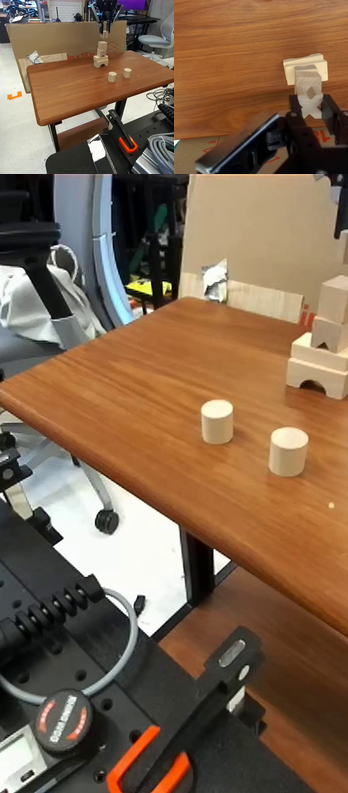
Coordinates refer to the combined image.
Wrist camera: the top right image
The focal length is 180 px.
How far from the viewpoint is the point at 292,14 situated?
0.892 ft

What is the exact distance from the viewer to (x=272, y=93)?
0.315m

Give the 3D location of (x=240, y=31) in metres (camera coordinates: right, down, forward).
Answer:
(-0.032, -0.089, 0.291)

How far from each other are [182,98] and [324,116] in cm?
28.3

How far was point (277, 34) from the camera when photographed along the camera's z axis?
0.284 metres

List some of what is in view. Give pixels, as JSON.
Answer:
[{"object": "X-shaped block", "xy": [312, 109]}]

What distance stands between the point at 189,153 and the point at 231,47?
8.62 inches

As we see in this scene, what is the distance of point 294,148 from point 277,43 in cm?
21.9

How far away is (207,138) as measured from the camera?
0.373m

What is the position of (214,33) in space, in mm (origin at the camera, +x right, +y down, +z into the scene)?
(-74, -87, 297)

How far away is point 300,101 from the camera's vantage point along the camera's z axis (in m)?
0.155

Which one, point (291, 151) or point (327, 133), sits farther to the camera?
point (327, 133)

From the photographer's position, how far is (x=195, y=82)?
1.079ft

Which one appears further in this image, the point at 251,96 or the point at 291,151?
the point at 251,96

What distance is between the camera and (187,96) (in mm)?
339

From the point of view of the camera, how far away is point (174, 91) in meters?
0.339

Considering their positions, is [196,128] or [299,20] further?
[196,128]

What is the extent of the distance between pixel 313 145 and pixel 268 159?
0.041 meters
